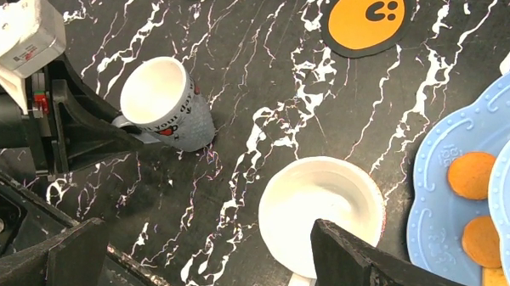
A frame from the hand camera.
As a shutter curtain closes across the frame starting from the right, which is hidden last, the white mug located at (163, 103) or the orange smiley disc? the white mug
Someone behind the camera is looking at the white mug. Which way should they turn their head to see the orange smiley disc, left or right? right
